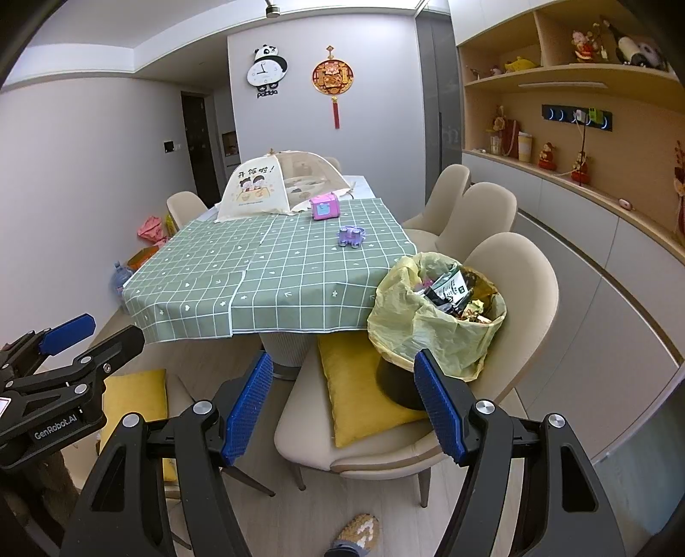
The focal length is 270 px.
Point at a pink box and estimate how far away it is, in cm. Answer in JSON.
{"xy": [324, 205], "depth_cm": 87.2}
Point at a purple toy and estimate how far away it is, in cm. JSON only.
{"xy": [353, 236], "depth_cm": 68.8}
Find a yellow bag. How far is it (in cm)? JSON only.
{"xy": [405, 324], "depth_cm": 41.3}
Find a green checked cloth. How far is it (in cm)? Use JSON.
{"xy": [262, 273], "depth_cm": 62.1}
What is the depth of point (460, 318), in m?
0.452
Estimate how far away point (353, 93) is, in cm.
193.4
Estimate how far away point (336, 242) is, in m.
0.737
